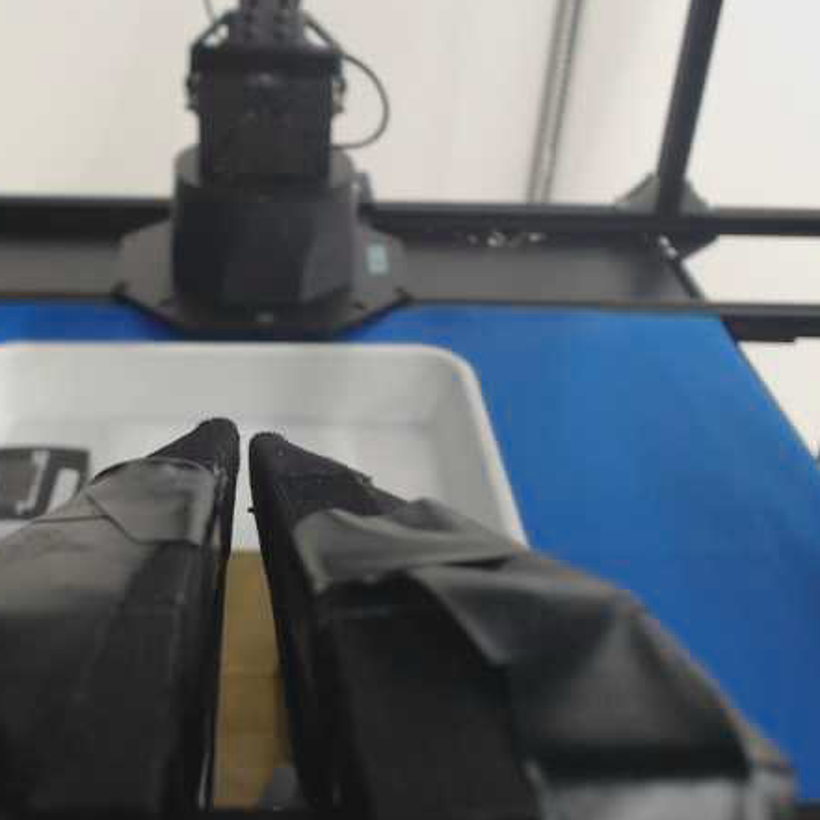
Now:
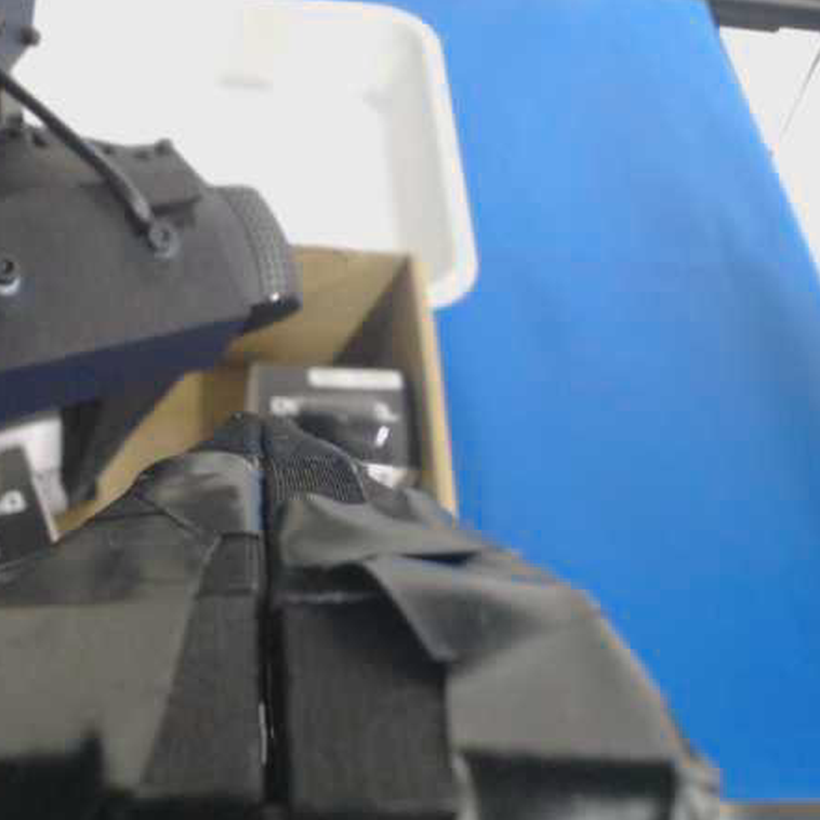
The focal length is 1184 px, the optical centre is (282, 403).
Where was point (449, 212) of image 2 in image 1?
[497, 512]
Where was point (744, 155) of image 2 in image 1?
[780, 447]
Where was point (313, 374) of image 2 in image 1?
hidden
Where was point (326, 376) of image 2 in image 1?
hidden
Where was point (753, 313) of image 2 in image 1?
[815, 590]
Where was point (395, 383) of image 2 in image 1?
hidden
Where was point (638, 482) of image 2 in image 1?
hidden
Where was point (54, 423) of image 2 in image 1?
hidden
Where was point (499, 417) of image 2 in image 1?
hidden
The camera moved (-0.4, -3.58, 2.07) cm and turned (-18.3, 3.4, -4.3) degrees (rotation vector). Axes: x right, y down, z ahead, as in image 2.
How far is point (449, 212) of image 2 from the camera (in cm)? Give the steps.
In image 1: (497, 512)
Lens distortion: small
With the camera's turn undone = (497, 512) rotated by (18.3, -3.4, 4.3) degrees = (434, 143)
Shift in y = 143 − 212 = -69 px
Pixels from centre = 143 − 403 = -260 px
Depth = (focal length × move down − pixels from centre × move ahead) / shift = (1184 × (-3.58) − (-260) × 2.07) / (-69) = (-4238.72 − (-538.2)) / (-69) = -3700.52 / (-69) = 53.6 cm
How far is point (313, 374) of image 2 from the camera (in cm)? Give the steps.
In image 1: hidden, so can't triangulate
Depth ≈ 44.3 cm
